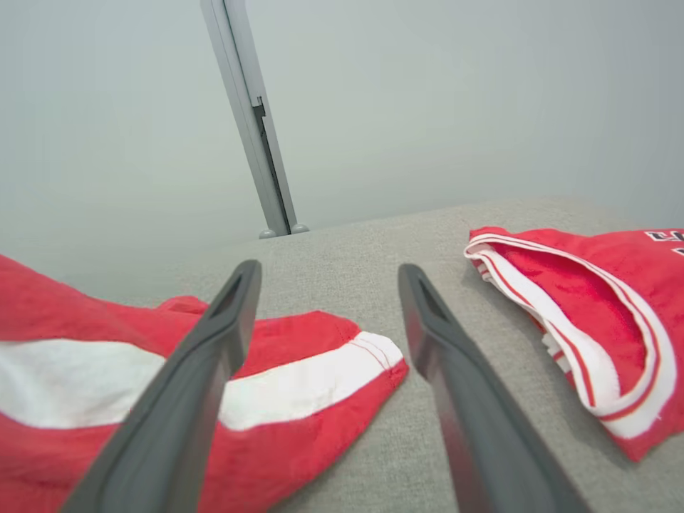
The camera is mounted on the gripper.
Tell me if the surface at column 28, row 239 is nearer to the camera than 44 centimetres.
no
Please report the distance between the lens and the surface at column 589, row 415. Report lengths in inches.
From where the picture was taken, the surface at column 589, row 415 is about 7.3 inches away.
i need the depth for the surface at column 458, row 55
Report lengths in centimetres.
The range from the camera to the surface at column 458, row 55 is 58.4 centimetres.
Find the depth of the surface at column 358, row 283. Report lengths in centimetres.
The z-distance from the camera to the surface at column 358, row 283 is 31.6 centimetres.
